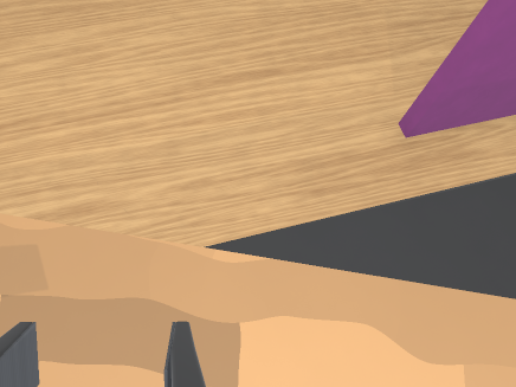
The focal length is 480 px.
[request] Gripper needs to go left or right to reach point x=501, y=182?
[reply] right
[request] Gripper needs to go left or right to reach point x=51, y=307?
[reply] left
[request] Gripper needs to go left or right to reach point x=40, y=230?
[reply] left
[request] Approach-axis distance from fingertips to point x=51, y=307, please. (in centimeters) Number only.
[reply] 10.4
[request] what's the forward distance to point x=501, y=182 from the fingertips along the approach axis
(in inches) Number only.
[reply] 6.6
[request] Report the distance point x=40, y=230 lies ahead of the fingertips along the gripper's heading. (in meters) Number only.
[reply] 0.127
